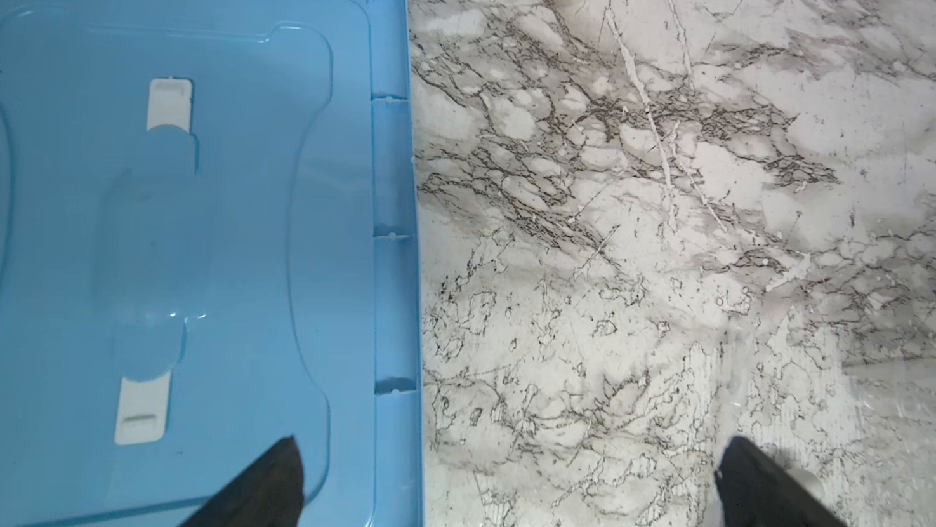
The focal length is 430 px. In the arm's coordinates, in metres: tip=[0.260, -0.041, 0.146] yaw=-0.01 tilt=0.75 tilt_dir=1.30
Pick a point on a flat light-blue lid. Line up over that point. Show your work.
Flat light-blue lid: pixel (79, 160)
Where the gripper would land: (440, 391)
Offset right in the image ≈ -0.179 m
Offset up in the image ≈ 0.104 m
Image right, in the arm's axes = (cos(yaw), sin(yaw)) = (cos(-0.01), sin(-0.01)) = (1.000, -0.010)
Image up, in the arm's axes = (-sin(yaw), cos(yaw)) = (0.010, 1.000)
Move = offset right × image right + offset up × image up = -0.179 × (1.000, -0.010) + 0.104 × (0.010, 1.000) = (-0.178, 0.106) m
Target = tip + move = (0.260, -0.041) + (-0.178, 0.106) = (0.082, 0.065) m
Length of the move = √((-0.178)² + 0.106²) = 0.207 m
Already lined up (within 0.02 m)? 0.207 ≥ 0.02, so no
